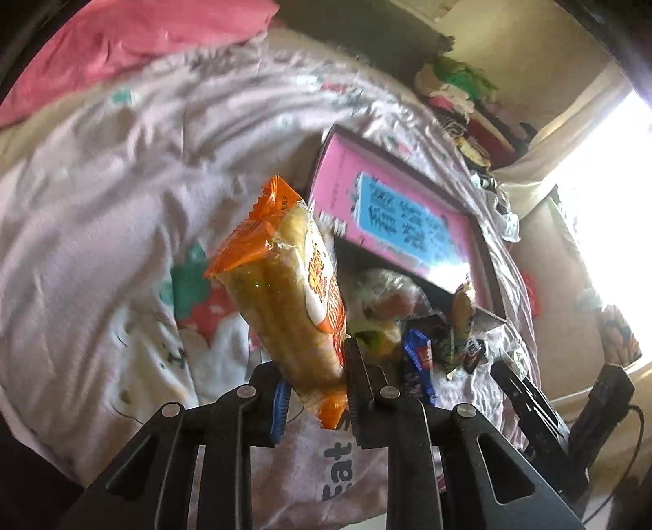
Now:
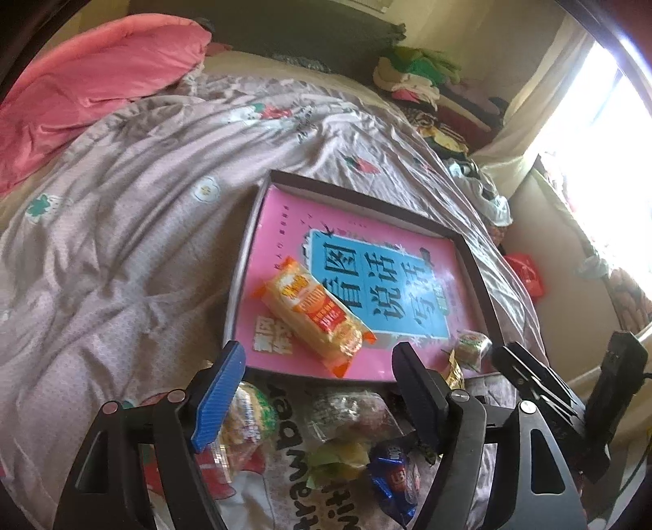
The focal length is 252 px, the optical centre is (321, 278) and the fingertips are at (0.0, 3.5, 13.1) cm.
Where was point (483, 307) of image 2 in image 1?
[488, 278]
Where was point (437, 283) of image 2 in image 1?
[452, 242]
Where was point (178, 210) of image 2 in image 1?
[263, 127]
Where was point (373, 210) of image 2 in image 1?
[408, 176]
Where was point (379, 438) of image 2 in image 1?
[412, 317]
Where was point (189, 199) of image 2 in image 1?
[272, 123]
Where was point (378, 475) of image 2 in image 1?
[411, 347]
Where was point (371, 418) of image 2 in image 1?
[408, 294]
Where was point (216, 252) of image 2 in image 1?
[291, 162]
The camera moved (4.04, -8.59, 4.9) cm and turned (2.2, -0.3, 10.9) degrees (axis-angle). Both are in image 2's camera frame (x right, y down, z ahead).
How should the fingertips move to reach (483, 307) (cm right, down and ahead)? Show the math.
Match in image 1: (488, 278)
Lens distortion: too large to triangulate
Depth ≈ 28.7 cm
Right of the camera ≈ 21.9 cm
Down from the camera ≈ 3.8 cm
Offset = (right, down, depth) - fingertips = (21.9, 3.8, 28.7) - (0.0, 3.5, 13.1) = (21.9, 0.3, 15.6) cm
Between the fingers? no
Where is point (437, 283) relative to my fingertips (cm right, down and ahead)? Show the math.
Match in image 1: (452, 242)
Lens distortion: too large to triangulate
Depth ≈ 30.1 cm
Right of the camera ≈ 15.0 cm
Down from the camera ≈ 0.6 cm
Offset = (right, down, depth) - fingertips = (15.0, 0.6, 30.1) - (0.0, 3.5, 13.1) = (15.0, -2.9, 17.0) cm
Between the fingers? no
